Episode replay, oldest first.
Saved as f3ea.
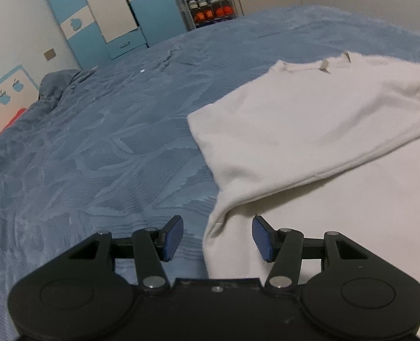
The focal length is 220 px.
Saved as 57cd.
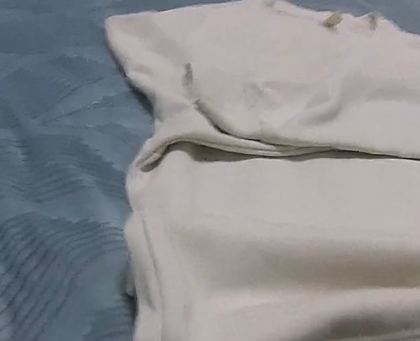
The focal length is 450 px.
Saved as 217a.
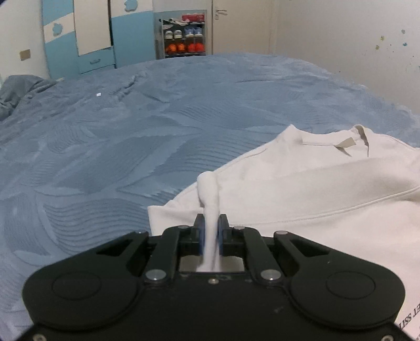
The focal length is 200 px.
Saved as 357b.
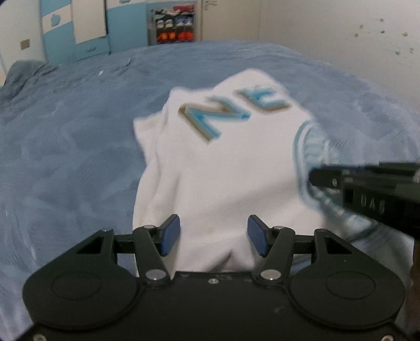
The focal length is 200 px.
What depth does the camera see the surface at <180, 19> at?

168.4 centimetres.

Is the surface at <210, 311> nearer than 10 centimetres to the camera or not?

Yep.

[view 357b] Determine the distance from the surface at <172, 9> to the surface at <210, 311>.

252.0 centimetres.

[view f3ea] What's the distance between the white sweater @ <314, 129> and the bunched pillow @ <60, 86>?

121.7 centimetres.

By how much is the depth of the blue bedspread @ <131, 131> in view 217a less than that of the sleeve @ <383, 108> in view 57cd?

11.6 centimetres.

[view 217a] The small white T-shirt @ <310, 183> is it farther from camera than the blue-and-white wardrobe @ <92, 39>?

Nope.

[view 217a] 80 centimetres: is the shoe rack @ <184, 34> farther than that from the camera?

Yep.

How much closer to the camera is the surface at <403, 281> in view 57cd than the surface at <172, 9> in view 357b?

138.0 centimetres.

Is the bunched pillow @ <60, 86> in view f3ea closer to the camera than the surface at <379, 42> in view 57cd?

Nope.

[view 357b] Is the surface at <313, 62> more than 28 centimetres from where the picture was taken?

Yep.

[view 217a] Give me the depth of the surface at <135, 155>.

24.3 centimetres.

